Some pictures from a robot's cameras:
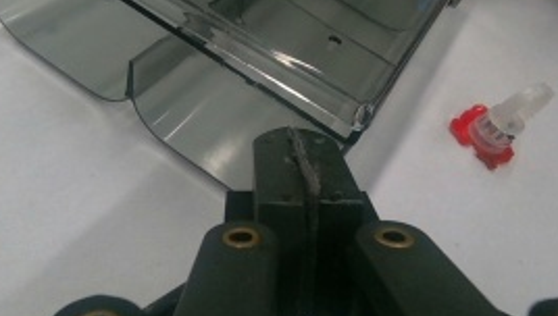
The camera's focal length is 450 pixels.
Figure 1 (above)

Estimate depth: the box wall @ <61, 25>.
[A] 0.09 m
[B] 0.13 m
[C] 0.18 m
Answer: [B]
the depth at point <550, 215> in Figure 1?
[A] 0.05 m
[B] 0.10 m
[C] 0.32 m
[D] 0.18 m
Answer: [D]
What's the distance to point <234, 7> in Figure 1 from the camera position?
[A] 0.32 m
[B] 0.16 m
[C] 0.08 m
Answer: [B]
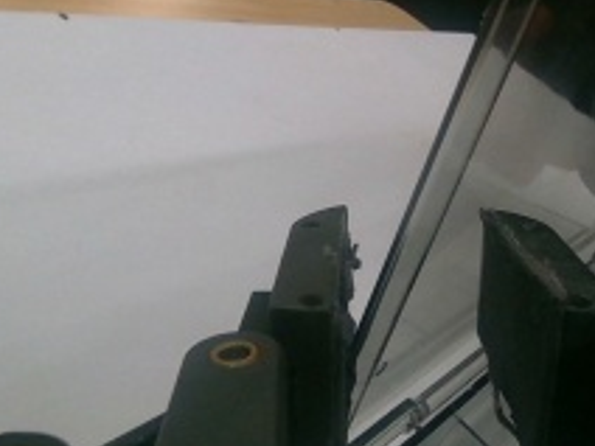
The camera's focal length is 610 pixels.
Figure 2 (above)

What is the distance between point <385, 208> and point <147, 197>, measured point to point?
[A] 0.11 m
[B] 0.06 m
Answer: [A]
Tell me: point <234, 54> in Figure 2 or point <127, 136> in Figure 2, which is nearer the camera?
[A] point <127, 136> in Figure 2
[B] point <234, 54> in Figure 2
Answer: [A]
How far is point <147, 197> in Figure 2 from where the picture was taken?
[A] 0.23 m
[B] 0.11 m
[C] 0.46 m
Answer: [A]
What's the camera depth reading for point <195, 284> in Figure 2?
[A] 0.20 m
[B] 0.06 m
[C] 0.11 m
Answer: [A]
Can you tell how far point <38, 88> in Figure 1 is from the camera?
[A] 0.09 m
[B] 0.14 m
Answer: [B]
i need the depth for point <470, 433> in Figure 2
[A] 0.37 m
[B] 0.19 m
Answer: [B]
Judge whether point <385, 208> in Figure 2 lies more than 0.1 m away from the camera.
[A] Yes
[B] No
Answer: [A]
